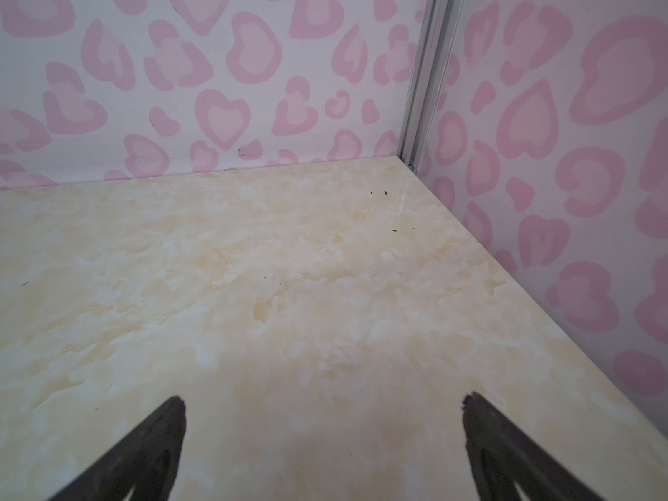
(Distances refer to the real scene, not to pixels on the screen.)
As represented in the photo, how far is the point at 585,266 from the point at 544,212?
0.06 meters

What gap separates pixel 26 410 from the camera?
0.17 metres

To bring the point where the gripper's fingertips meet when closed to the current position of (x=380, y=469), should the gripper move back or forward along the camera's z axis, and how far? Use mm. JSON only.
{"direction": "forward", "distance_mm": 67}

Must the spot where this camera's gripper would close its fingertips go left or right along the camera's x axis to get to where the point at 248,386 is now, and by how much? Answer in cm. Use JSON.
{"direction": "left", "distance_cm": 5.3}

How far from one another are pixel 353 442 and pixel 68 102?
1.523 feet

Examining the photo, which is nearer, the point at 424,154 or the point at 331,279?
the point at 331,279

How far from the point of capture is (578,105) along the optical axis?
265mm

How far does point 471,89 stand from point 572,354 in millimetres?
308

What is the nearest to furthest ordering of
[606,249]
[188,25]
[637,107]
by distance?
[637,107] → [606,249] → [188,25]

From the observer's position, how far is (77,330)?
20.7 centimetres

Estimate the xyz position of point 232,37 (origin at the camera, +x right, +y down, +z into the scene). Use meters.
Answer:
(-0.126, -0.246, 0.341)

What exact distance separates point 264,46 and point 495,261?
0.37 meters

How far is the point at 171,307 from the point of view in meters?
0.23

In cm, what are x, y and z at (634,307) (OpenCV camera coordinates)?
(25.3, 4.5, 24.6)

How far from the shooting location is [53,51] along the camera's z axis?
301 millimetres

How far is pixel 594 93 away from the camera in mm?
254

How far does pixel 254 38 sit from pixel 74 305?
13.27 inches

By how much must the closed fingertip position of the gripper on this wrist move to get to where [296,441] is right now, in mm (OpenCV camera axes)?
(-18, 57, 74)

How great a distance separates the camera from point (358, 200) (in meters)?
0.36

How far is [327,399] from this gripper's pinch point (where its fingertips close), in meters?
0.10

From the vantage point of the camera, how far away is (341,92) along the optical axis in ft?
1.36

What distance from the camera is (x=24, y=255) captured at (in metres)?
0.26

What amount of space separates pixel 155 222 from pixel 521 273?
1.387 ft

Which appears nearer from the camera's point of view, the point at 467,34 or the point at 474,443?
the point at 474,443

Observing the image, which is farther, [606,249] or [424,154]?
[424,154]

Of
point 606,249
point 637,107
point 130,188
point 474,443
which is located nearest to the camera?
point 474,443

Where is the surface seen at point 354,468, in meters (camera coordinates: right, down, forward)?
(0.011, 0.117, 0.161)
